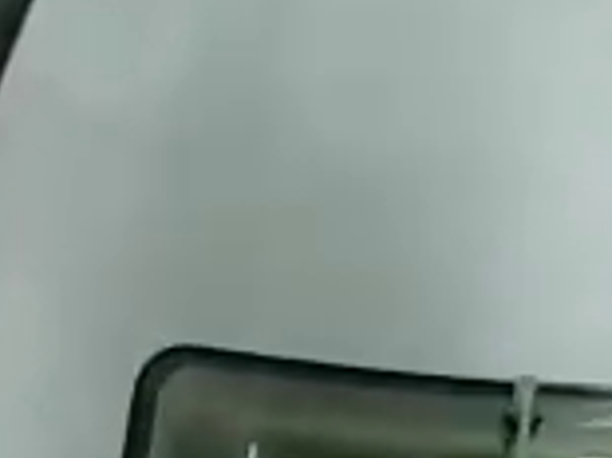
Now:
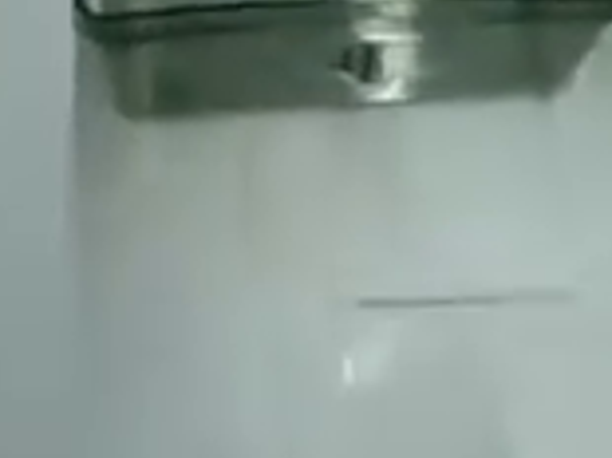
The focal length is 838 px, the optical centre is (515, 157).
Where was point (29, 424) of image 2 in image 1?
out of view
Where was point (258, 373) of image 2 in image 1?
out of view
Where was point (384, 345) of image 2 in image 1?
out of view
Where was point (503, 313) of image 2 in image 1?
out of view
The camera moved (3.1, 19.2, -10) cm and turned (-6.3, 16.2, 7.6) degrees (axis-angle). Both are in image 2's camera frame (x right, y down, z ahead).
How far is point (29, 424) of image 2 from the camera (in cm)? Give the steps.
Match in image 1: out of view, so can't triangulate
Estimated depth ≈ 15.0 cm
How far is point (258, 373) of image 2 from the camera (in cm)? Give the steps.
Match in image 1: out of view, so can't triangulate
Estimated depth ≈ 16.8 cm
